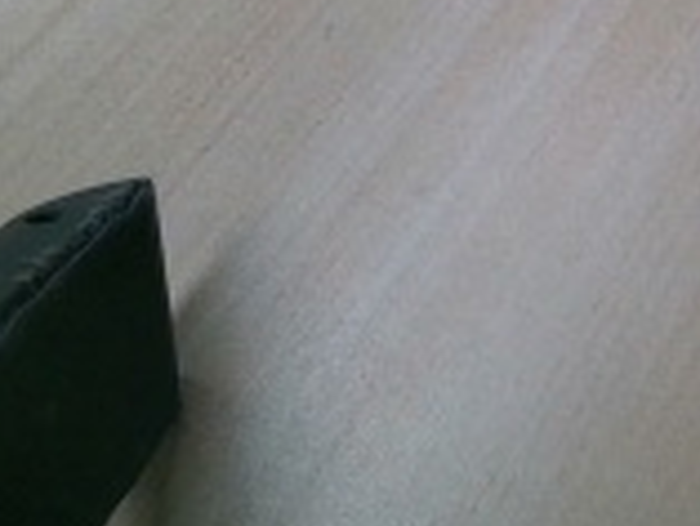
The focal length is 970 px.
Checking: how far is point (220, 11) from my camera right now? Measure in centimetres. Reply in plain English.
=> 12.8 cm or so.
Relative to the camera, is point (662, 193) farther off than point (2, 327)? Answer yes or no.
=> Yes.
Estimate the distance that separates point (662, 193) and point (461, 323). Measure in centimetres. Reply in plain English.
=> Looks like 2.8 cm.
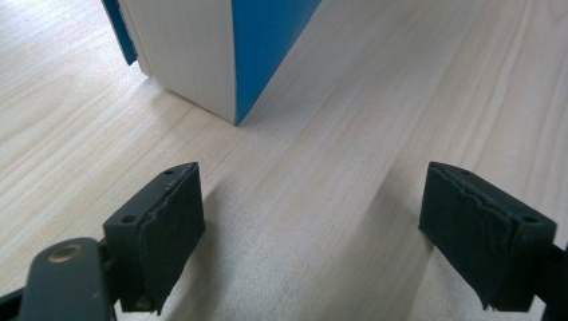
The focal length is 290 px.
Checking: how far is point (403, 214) from my camera right now? Measure in centimetres. Reply in plain English.
=> 10.9 cm or so.
Relative to the camera, is point (362, 301) farther off than point (51, 64)? Answer yes or no.
=> No.
Estimate the distance that separates point (286, 165) and point (44, 70). Measure in centimetres. Reply in plain English.
=> Looks like 13.2 cm.
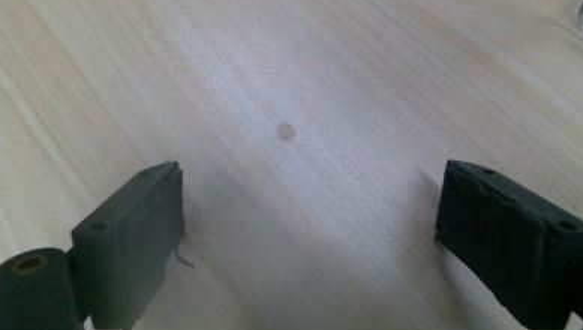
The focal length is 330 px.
Checking: how far is point (240, 134) from my camera right now? Measure in centimetres. Reply in plain English.
=> 11.4 cm or so.
Relative to the camera, is point (75, 278) farther off than point (32, 38)? Answer yes or no.
=> No.
Estimate the distance that separates point (27, 48) and point (75, 278). Measure in centimetres. Reply in plain English.
=> Looks like 11.5 cm.
